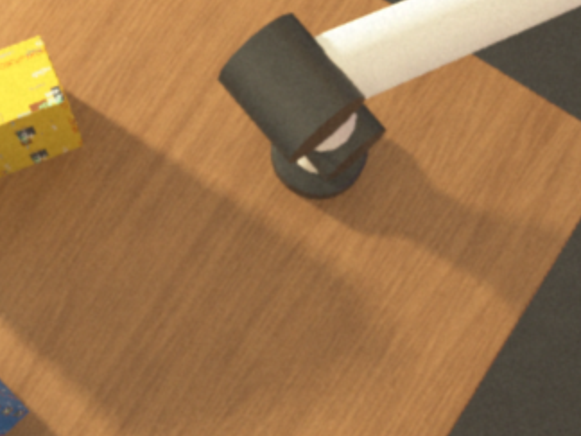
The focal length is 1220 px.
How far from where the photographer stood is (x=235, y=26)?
4.338 feet

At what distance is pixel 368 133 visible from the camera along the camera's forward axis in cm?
114.5

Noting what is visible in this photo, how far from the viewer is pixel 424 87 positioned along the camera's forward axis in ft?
4.335

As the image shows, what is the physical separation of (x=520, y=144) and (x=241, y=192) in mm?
301

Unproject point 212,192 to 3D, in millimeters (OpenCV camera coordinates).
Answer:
(-82, -26, 1286)

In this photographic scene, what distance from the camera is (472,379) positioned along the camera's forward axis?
126.5cm

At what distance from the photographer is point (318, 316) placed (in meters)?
1.268

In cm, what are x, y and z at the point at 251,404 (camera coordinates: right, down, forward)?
(-3.9, 19.1, 124.6)

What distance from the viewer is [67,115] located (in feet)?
3.842

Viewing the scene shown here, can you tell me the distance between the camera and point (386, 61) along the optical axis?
0.939m

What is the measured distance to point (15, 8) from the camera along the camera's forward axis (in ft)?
4.304

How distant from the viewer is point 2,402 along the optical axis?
42.99 inches

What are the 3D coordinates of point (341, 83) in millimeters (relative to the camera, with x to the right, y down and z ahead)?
(37, -98, 902)
